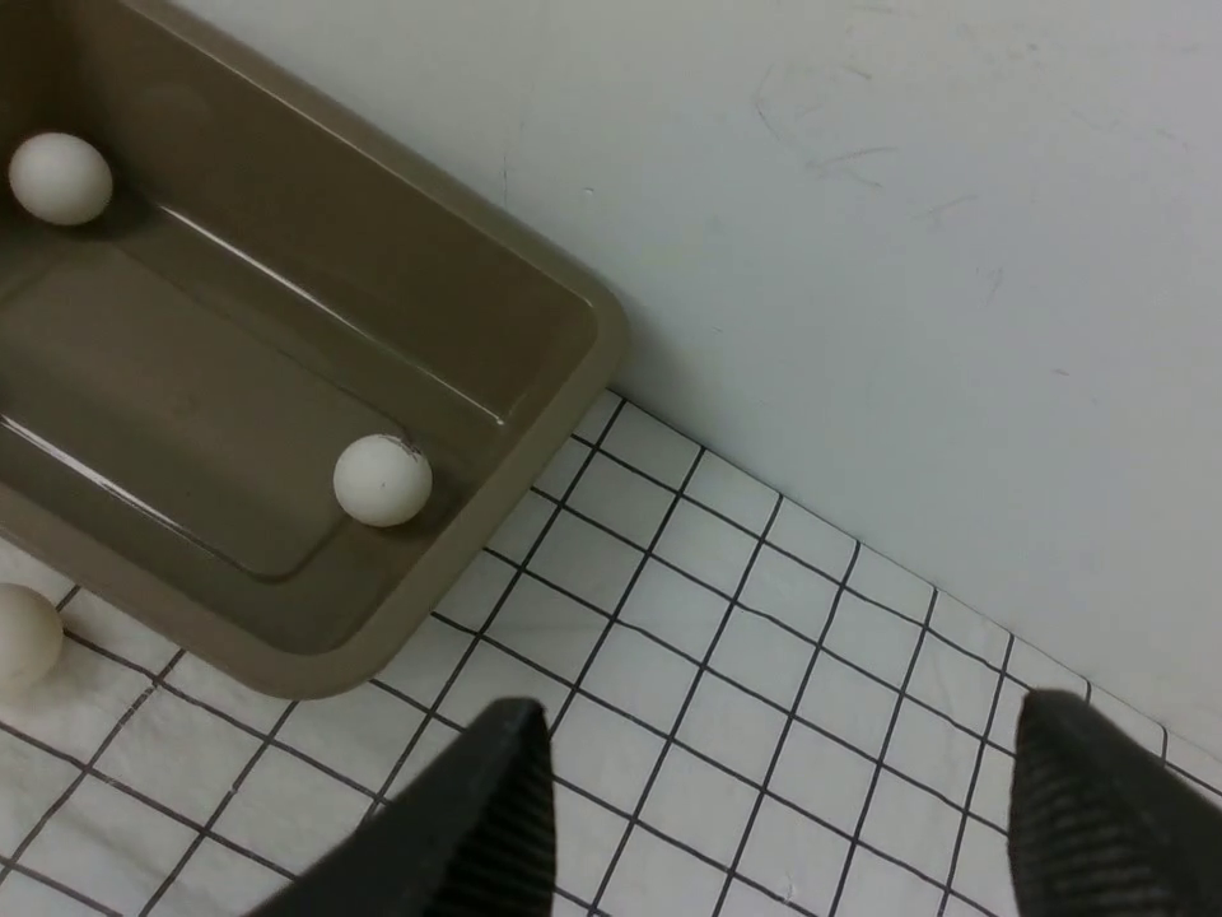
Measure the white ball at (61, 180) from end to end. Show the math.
Real span ≈ 3.9 cm
Edge pixels: (61, 134), (61, 224)
Apparent span = 224 − 134 = 90 px
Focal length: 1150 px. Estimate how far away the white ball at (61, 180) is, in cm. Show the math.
Distance from the camera = focal length × real span ÷ apparent span = 1150 × 3.9 ÷ 90 = 49.8 cm
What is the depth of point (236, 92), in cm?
51.1
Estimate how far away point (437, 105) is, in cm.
51.2
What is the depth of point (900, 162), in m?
0.437
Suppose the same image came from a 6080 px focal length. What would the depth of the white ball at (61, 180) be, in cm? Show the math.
Distance from the camera = focal length × real span ÷ apparent span = 6080 × 3.9 ÷ 90 = 263.5 cm
